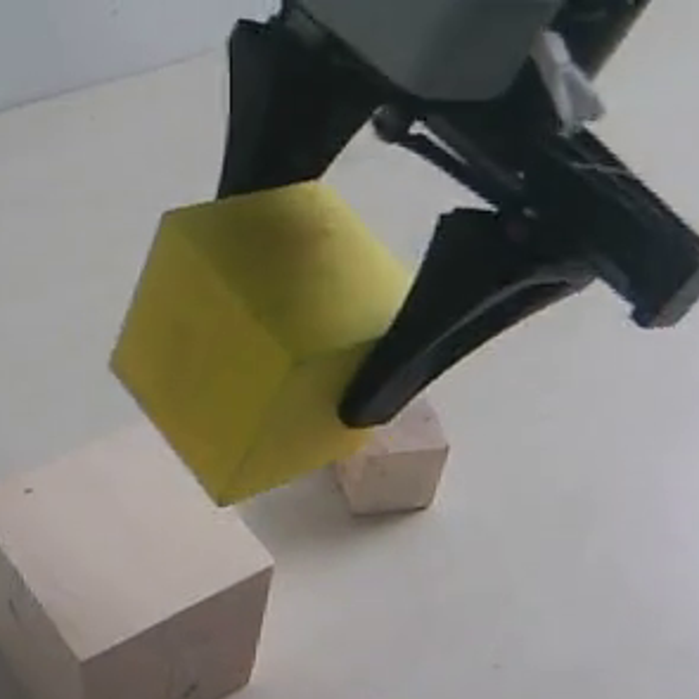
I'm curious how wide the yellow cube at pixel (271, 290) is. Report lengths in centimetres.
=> 7.5
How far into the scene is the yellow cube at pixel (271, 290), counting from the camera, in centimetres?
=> 28.1
